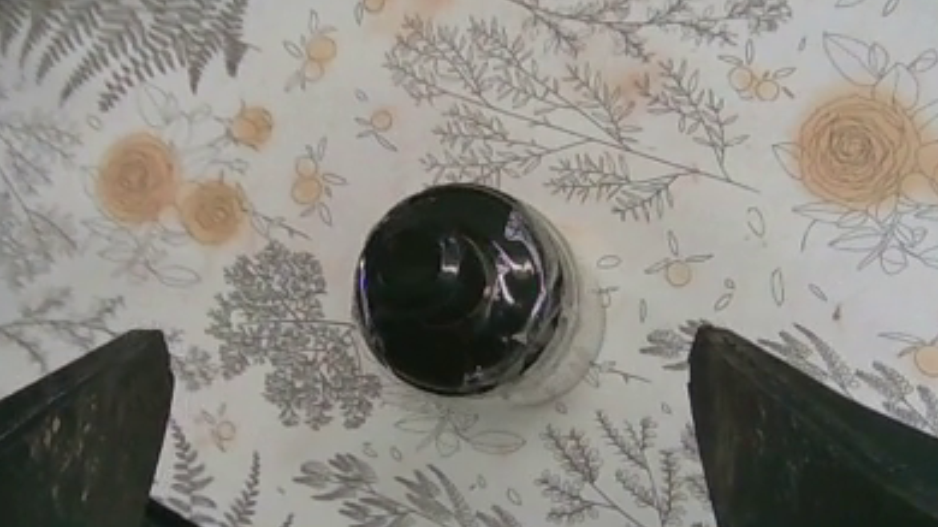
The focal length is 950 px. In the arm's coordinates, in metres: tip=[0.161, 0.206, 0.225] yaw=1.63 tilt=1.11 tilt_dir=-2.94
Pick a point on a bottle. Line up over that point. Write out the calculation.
Bottle: pixel (479, 306)
Spot straight below the gripper: (594, 404)
Offset right in the picture ≈ -0.012 m
Offset up in the picture ≈ 0.020 m
Picture right, in the arm's axes = (cos(yaw), sin(yaw)) = (cos(1.63), sin(1.63)) = (-0.059, 0.998)
Picture up, in the arm's axes = (-sin(yaw), cos(yaw)) = (-0.998, -0.059)
Move = offset right × picture right + offset up × picture up = -0.012 × (-0.059, 0.998) + 0.020 × (-0.998, -0.059) = (-0.019, -0.013) m
Goal = tip + move = (0.161, 0.206) + (-0.019, -0.013) = (0.142, 0.193) m
Distance to move = √((-0.019)² + (-0.013)²) = 0.023 m
Lined up before moving (within 0.02 m)? 0.023 ≥ 0.02, so no
